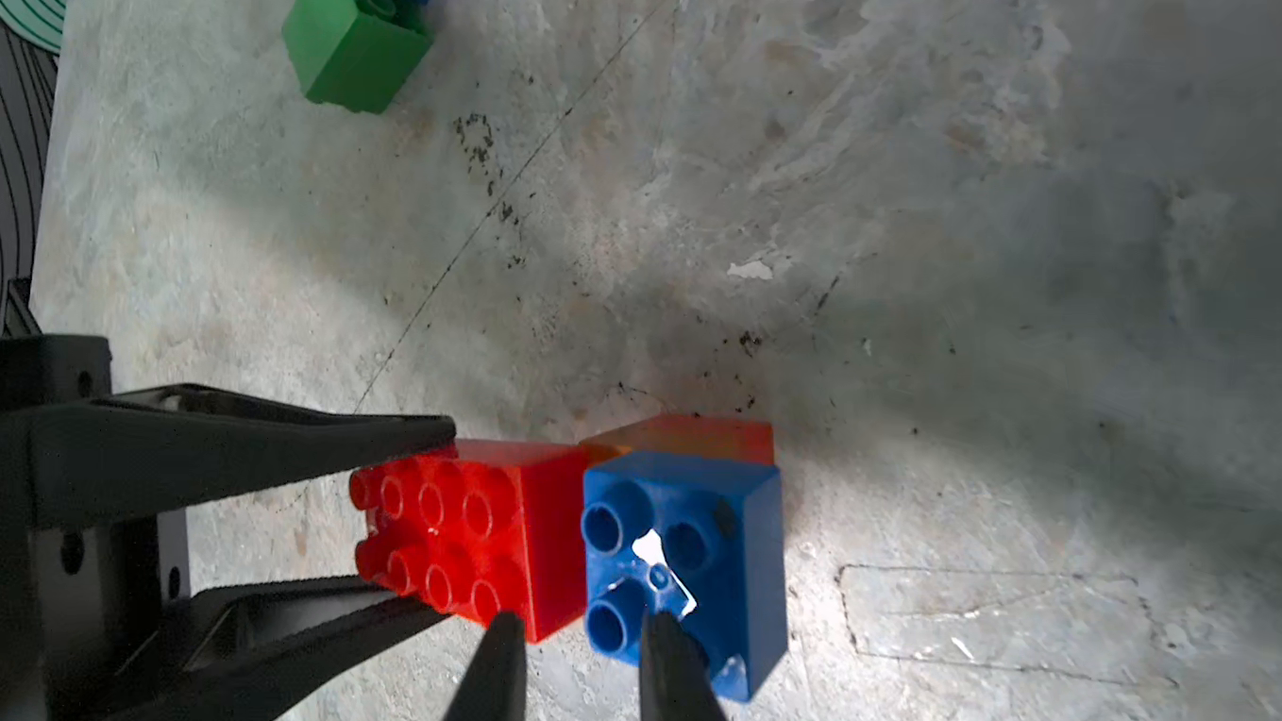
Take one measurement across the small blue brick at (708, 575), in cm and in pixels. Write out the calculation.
Real size ≈ 3.4 cm
Edge pixels: (587, 580), (782, 573)
Size in the image = √((782 - 587)² + (580 - 573)²) = 195 px
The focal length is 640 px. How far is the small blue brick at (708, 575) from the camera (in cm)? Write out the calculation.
Depth = focal length · real size / size in the image = 640 · 3.4 / 195 = 11.2 cm
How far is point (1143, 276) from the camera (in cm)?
11.8
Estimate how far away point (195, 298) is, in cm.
34.2
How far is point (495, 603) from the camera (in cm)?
12.8
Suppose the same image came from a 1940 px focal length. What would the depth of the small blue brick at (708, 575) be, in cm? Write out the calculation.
Depth = focal length · real size / size in the image = 1940 · 3.4 / 195 = 33.8 cm
